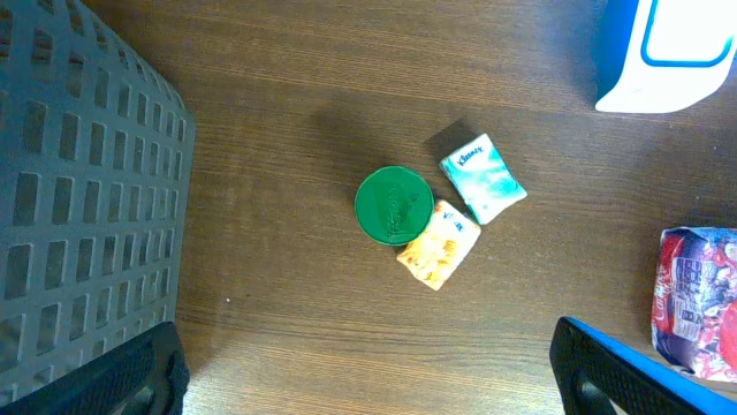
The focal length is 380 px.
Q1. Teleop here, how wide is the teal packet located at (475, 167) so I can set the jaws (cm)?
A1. Around 5.2 cm, I'd say.

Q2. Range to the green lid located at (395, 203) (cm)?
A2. I'd say 31.0 cm.

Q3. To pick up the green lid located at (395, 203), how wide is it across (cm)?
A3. It measures about 6.5 cm.

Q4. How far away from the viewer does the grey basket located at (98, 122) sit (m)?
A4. It's about 0.242 m away.

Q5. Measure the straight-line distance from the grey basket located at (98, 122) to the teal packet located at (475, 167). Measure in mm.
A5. 304 mm

